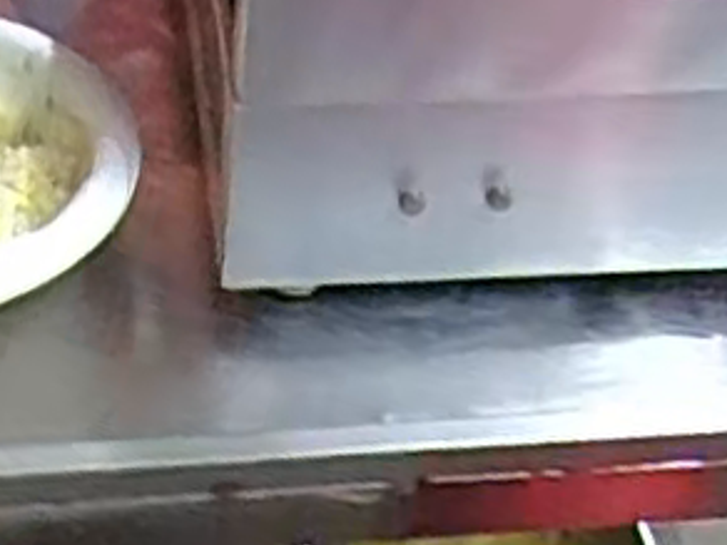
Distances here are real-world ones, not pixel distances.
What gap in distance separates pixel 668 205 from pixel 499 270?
82 mm

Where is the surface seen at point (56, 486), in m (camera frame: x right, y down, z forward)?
(-0.123, 0.086, 0.598)

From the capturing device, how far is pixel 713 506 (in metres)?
0.678

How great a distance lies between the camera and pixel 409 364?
715 millimetres

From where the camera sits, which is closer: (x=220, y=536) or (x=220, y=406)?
(x=220, y=536)

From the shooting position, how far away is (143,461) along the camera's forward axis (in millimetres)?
599

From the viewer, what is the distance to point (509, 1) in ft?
2.117

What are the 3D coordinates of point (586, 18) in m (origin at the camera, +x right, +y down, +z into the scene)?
(0.091, -0.104, 0.621)

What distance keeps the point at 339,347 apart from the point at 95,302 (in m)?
0.116

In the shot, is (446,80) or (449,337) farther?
(449,337)

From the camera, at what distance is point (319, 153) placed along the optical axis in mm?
651

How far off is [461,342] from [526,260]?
51 millimetres

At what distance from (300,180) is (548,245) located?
0.125 m

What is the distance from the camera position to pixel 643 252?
0.713m

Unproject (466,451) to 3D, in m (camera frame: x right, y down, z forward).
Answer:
(0.042, 0.074, 0.627)

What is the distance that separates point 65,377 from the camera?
0.686 m

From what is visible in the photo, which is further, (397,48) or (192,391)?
(192,391)

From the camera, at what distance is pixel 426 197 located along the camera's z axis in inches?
26.56

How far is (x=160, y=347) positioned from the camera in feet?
2.271

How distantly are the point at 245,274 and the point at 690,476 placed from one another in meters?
0.214

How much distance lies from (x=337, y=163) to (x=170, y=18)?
0.246 meters
